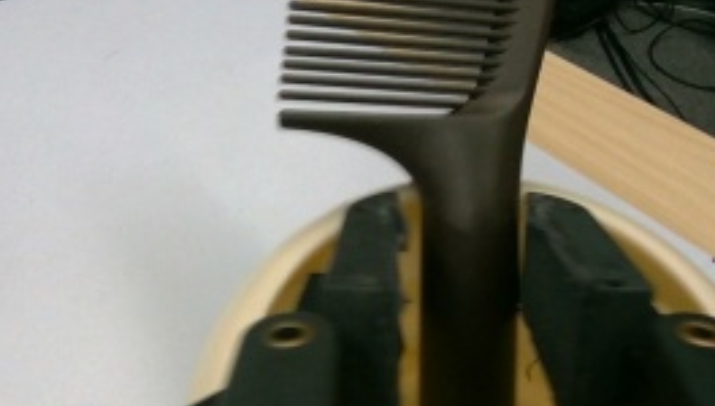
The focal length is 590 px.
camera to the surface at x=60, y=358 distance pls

Somewhere near 21.2 centimetres.

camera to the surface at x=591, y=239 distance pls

Somewhere near 8.1 centimetres.

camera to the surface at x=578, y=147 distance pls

Somewhere near 29.7 centimetres.

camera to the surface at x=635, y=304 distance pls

Somewhere near 6.7 centimetres.

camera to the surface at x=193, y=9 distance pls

Somewhere near 37.4 centimetres.

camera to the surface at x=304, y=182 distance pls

Somewhere near 26.5 centimetres.

